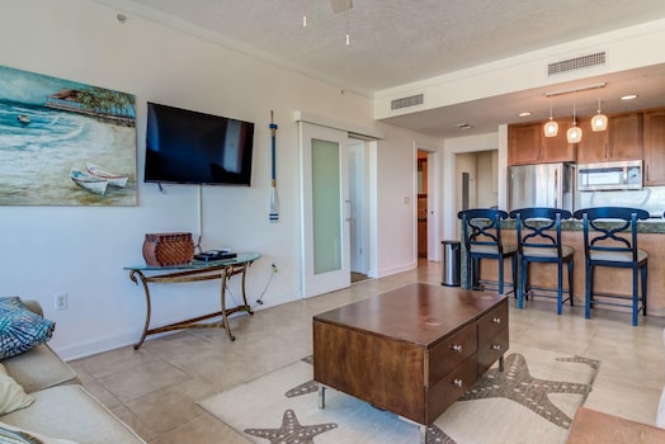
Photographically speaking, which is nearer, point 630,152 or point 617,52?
point 617,52

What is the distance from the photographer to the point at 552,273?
4312 millimetres

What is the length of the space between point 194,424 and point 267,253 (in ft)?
7.47

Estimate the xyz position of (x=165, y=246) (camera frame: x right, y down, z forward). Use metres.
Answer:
(-1.31, 0.19, 2.90)

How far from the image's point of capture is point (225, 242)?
12.0 ft

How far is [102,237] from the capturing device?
9.18ft

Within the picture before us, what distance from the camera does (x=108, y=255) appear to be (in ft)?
9.33

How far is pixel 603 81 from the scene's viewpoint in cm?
414

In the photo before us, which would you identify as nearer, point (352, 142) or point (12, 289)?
point (12, 289)

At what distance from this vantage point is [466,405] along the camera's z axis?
2.13 m

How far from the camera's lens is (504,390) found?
231cm

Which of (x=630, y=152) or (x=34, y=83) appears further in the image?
(x=630, y=152)

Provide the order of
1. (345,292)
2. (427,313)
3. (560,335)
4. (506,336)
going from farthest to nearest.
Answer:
(345,292) → (560,335) → (506,336) → (427,313)

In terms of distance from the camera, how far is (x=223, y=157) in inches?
138

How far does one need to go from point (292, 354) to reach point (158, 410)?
1.04 m

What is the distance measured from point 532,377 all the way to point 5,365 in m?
2.73

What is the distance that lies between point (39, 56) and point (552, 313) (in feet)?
15.8

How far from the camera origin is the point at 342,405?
6.95ft

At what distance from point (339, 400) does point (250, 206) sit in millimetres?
2262

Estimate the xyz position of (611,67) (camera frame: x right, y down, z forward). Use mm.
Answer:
(2669, -1489, 3872)

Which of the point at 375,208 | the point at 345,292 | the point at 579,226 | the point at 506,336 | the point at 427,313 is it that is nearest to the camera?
the point at 427,313

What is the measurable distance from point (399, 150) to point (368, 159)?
704 mm

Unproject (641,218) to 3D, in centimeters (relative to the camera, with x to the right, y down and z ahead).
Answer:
(265, -3, 350)
